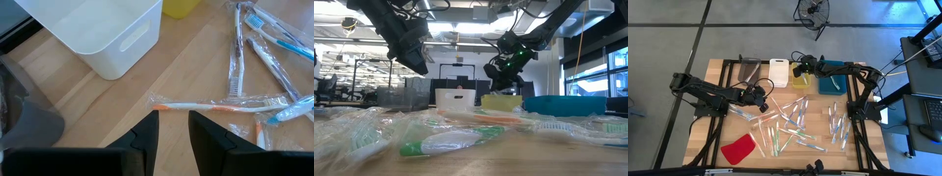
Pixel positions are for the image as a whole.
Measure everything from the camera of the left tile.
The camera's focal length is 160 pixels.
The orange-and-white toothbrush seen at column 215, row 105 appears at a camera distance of 216 mm.
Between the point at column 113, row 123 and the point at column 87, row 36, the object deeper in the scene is the point at column 87, row 36.
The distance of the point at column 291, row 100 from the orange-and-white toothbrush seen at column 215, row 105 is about 105 mm.
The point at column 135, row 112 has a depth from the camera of 224 mm.
